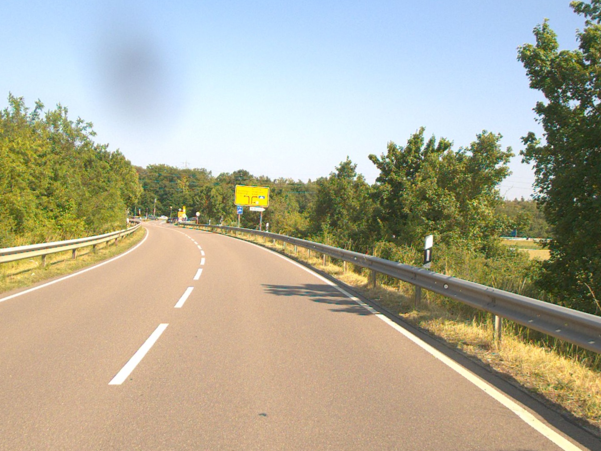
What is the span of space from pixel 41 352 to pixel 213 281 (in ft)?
31.4

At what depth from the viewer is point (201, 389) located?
6.52 meters

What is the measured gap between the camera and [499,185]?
959 inches

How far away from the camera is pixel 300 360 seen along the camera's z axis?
7.85 m

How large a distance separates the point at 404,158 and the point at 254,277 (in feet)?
44.6

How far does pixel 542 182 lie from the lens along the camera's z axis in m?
12.8

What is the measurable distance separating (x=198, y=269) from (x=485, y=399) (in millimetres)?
16153

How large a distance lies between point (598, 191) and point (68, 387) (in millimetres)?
8425

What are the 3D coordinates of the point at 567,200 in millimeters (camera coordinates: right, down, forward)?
(4802, -436, 13224)

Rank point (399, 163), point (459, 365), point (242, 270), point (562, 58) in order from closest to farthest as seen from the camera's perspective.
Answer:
point (459, 365)
point (562, 58)
point (242, 270)
point (399, 163)

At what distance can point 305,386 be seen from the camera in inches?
264

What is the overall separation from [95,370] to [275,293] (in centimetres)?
799

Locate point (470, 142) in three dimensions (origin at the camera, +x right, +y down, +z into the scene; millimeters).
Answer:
(5714, -2657, 24503)

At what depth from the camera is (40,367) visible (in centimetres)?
729

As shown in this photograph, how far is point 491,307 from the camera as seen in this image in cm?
902

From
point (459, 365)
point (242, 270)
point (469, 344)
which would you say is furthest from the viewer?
point (242, 270)

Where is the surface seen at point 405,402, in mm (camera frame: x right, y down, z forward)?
(897, 1437, 6219)

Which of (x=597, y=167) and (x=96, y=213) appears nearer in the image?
(x=597, y=167)

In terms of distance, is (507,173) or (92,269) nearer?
(92,269)

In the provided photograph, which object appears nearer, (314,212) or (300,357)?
(300,357)

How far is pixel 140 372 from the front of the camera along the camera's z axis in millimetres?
7268

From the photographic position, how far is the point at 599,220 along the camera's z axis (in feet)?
38.7

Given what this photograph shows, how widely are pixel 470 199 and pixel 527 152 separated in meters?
10.2
